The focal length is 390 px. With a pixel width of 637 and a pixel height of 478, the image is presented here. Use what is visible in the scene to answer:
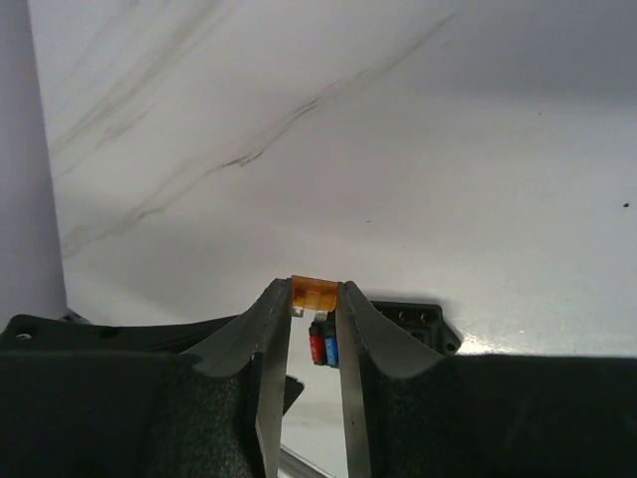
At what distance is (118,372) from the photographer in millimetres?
33

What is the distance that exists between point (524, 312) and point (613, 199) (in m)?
0.08

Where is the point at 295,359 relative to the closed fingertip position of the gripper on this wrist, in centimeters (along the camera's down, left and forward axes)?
(8.9, 1.8, 20.4)

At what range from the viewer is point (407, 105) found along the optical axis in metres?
0.25

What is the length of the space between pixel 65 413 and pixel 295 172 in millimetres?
287

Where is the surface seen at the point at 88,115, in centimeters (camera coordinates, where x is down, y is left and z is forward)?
(-15.3, 28.3, 47.0)

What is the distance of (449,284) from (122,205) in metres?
0.39

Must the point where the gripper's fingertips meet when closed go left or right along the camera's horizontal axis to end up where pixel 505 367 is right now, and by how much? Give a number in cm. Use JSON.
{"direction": "right", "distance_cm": 2.1}

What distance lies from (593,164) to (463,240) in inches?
3.13

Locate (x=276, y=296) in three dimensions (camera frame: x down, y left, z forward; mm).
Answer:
(17, 14, 120)

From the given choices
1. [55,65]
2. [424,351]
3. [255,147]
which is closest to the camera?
[424,351]

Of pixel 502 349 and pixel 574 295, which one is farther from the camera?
pixel 502 349

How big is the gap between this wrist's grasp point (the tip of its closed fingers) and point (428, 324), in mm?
134

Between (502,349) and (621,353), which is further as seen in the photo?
(502,349)

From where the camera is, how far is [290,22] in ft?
0.93

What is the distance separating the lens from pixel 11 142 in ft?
1.77

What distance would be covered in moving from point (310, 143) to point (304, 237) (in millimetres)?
74

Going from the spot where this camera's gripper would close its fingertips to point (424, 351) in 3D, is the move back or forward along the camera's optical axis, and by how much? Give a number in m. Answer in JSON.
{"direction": "back", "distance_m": 0.068}

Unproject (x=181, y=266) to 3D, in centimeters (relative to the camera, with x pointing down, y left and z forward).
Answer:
(2.7, 15.1, 42.2)

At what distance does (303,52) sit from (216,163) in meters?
0.13

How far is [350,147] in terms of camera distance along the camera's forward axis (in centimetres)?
27.8

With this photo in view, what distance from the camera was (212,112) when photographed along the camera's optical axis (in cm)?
34.7

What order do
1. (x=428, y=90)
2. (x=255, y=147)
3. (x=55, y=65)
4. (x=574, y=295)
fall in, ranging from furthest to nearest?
(x=55, y=65) > (x=255, y=147) > (x=428, y=90) > (x=574, y=295)

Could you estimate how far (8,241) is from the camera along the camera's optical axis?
0.56m

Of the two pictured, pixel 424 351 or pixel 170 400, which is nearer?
pixel 170 400

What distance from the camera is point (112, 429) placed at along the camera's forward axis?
0.03 m

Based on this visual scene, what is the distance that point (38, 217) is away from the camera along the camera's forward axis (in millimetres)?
585
